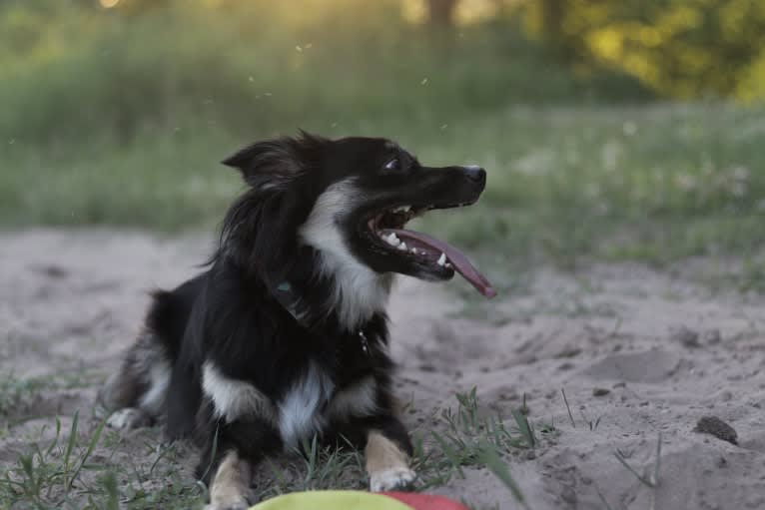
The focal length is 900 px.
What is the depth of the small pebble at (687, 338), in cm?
448.4
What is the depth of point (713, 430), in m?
2.98
